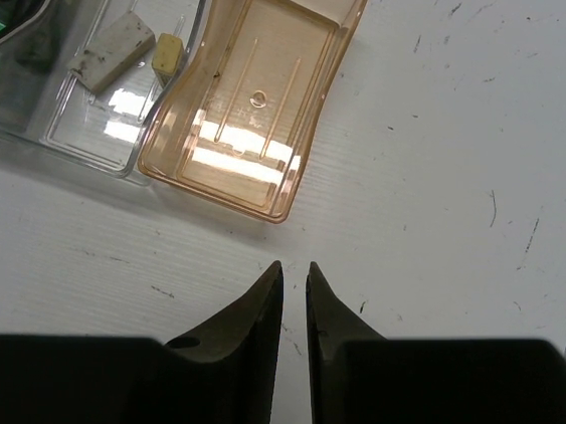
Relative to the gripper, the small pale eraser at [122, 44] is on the left.
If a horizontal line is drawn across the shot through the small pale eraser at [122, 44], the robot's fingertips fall below it.
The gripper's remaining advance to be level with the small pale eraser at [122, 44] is 16.2 cm.
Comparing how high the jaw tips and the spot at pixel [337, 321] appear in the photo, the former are higher.
